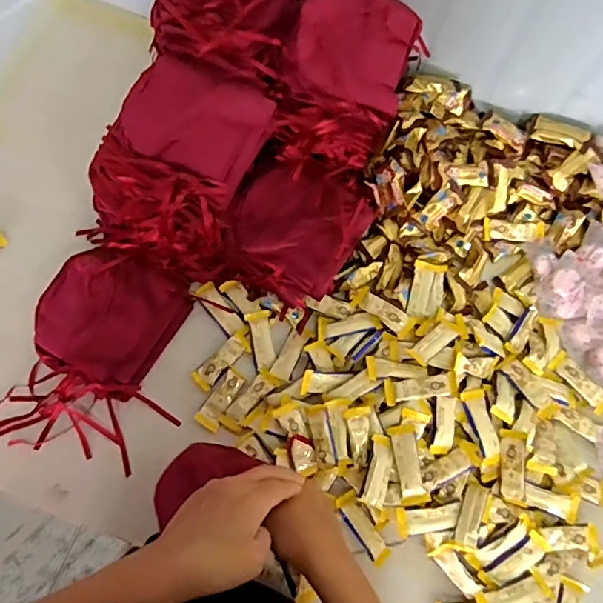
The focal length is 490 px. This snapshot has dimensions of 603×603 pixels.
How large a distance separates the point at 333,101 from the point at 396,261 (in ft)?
0.703

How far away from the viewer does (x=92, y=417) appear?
58.7cm

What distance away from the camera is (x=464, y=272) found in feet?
2.167

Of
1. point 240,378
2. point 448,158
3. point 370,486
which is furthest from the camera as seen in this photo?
point 448,158

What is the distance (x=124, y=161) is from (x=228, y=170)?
11.6 centimetres

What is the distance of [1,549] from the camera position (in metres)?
1.149

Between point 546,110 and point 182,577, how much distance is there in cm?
69.8

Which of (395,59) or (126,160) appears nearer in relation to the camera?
(126,160)

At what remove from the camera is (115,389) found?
0.575 meters

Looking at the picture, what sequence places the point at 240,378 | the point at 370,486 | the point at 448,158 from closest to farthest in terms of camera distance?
the point at 370,486 < the point at 240,378 < the point at 448,158

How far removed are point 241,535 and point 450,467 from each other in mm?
296

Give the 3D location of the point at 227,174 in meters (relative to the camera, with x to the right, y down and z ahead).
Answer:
(-0.084, -0.144, 0.563)

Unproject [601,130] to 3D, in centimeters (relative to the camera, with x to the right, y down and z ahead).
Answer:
(40.5, -23.1, 66.6)

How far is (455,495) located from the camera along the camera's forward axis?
0.564 m

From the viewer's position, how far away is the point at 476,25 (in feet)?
1.985

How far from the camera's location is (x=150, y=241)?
1.994 ft

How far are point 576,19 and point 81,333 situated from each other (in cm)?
67.3

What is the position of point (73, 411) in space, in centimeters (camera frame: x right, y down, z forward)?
(-26.9, 13.0, 58.5)

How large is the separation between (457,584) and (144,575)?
376 millimetres

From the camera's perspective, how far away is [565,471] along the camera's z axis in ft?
1.939

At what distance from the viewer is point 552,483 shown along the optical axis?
59.0 centimetres

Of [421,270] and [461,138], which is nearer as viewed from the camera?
[421,270]
